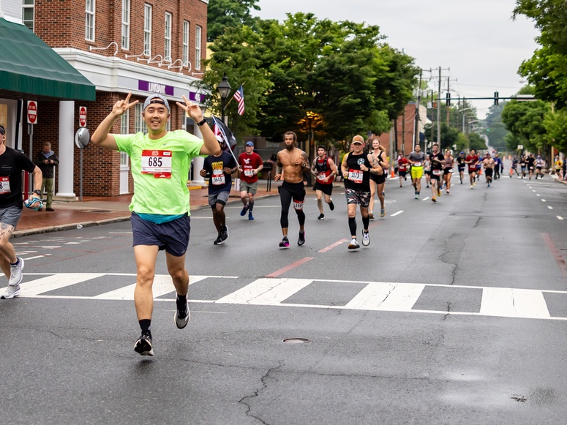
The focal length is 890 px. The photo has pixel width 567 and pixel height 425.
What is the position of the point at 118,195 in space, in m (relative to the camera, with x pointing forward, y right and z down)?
(31.82, -5.88, -0.60)

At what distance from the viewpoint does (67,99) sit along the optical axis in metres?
24.6

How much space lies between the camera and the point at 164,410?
216 inches

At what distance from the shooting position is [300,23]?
156 ft

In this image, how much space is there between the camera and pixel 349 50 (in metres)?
44.8

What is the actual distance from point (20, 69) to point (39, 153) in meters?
2.54

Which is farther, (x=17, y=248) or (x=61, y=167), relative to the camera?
(x=61, y=167)

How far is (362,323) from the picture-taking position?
847 cm

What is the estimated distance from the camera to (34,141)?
101 feet

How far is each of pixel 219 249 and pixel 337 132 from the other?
31.0 meters

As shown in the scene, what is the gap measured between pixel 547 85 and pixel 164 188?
28.1 meters

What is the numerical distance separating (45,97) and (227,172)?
1036 cm

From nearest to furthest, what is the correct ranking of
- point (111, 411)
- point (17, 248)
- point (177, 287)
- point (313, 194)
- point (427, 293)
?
1. point (111, 411)
2. point (177, 287)
3. point (427, 293)
4. point (17, 248)
5. point (313, 194)

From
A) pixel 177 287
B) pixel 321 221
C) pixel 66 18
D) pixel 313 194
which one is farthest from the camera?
pixel 313 194

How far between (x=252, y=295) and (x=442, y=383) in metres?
4.18

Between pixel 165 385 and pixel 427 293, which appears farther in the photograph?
pixel 427 293

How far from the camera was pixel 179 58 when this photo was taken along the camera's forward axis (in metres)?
36.9

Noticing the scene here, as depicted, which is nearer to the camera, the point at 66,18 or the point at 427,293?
the point at 427,293

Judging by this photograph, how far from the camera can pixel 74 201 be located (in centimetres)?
2865

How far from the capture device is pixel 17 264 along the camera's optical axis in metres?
10.1

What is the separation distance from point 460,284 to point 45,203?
1765cm

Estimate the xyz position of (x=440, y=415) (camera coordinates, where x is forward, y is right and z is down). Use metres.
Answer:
(5.46, 0.96, 1.24)

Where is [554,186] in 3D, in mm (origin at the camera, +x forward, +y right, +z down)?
(50049, 15074, -1423)
